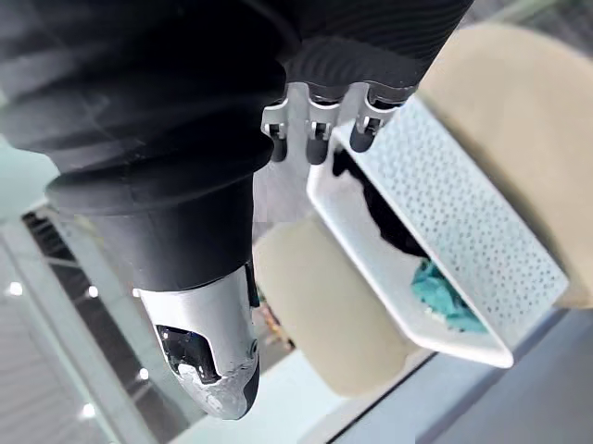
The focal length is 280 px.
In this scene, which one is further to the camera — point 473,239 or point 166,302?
point 473,239

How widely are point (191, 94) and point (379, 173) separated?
34.9cm

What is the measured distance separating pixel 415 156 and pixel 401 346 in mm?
431

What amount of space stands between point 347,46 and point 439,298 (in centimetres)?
49.8

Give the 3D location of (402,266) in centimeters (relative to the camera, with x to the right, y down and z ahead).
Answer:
(23.2, 6.9, 57.0)

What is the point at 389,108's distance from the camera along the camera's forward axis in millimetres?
134

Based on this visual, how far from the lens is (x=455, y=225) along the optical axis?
0.353 metres

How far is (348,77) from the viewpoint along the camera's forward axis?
8.6cm

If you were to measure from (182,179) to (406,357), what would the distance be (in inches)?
26.58

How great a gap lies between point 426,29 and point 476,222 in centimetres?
35.0

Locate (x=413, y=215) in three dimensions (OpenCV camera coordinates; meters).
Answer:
(0.159, -0.022, 0.357)

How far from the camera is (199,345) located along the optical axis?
79 mm

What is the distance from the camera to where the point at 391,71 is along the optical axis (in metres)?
0.086

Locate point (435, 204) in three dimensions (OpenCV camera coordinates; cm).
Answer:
(18.8, -3.6, 35.7)

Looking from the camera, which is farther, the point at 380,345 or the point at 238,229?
the point at 380,345

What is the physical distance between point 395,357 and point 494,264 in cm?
34.7

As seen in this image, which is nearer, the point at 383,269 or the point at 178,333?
the point at 178,333

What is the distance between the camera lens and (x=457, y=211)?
1.165 ft

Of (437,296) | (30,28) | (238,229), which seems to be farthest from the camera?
(437,296)

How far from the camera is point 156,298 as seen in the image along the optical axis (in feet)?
0.224

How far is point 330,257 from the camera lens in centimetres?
64.9

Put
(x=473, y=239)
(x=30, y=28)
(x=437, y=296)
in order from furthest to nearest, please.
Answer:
(x=437, y=296), (x=473, y=239), (x=30, y=28)

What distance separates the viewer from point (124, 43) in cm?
3.8
